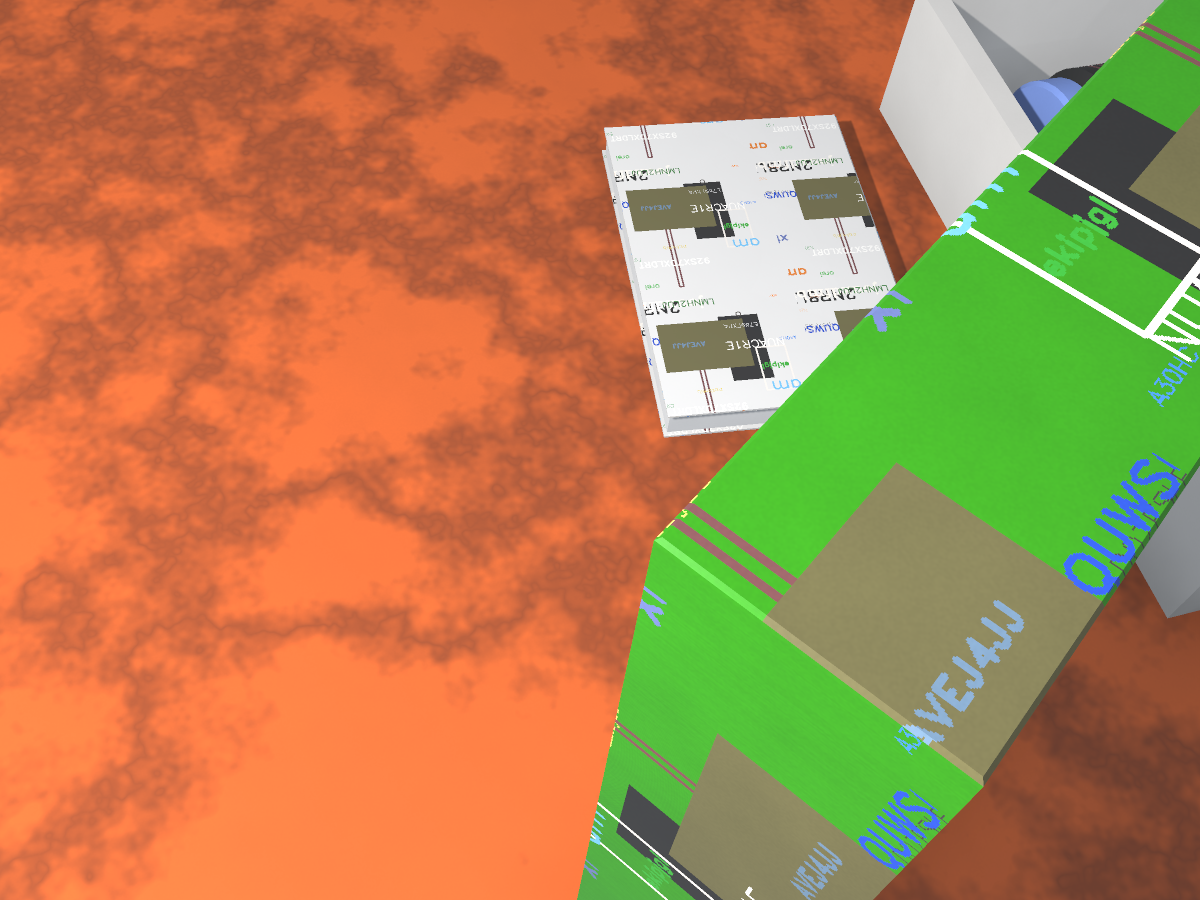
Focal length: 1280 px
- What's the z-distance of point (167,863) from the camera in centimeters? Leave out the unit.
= 43.6
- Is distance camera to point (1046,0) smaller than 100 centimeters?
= Yep
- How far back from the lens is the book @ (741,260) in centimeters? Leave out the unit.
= 58.2
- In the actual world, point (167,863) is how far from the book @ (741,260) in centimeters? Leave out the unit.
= 34.3
